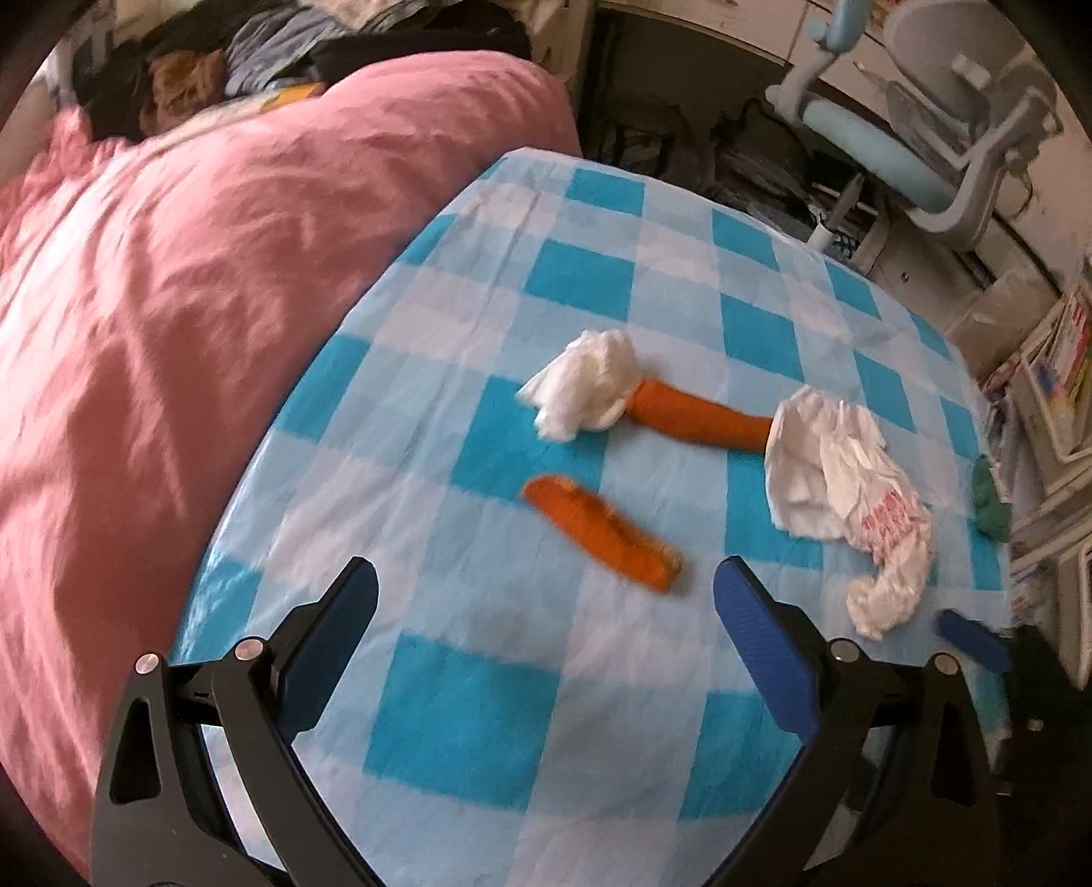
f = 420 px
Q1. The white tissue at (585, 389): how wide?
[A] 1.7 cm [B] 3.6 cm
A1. B

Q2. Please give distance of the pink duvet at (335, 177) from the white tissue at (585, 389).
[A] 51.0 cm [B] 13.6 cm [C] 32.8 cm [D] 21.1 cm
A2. D

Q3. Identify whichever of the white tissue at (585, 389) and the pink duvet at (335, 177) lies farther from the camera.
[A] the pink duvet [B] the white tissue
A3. A

